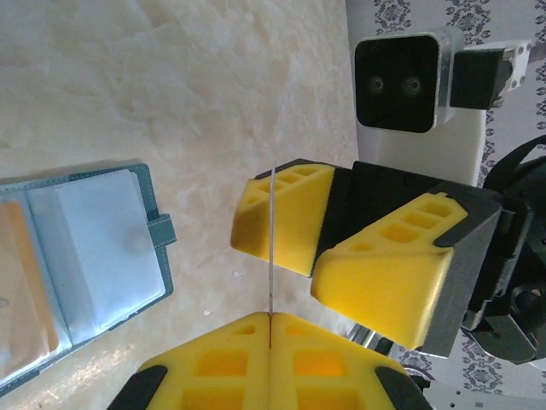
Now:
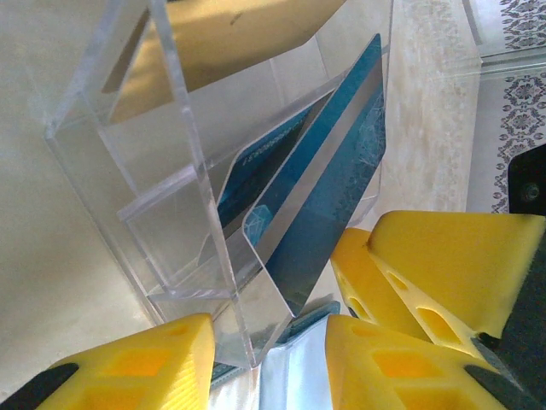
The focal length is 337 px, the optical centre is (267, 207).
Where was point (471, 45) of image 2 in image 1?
out of view
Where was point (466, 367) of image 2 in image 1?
on the gripper
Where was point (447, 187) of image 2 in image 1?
[314, 80]
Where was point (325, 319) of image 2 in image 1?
[117, 172]
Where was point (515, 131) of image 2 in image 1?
[388, 23]
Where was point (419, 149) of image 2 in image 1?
[251, 34]
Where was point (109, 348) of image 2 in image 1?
on the gripper
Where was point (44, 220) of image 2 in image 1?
out of view
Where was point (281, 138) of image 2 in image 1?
out of view
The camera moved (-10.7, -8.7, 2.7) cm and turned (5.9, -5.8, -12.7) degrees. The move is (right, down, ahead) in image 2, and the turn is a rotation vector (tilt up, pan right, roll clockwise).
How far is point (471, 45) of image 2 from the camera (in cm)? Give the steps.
In image 1: out of view, so can't triangulate
Estimated depth ≈ 54.4 cm
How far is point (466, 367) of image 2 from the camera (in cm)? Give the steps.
In image 1: it moves with the camera, so can't triangulate
Estimated depth ≈ 6.3 cm
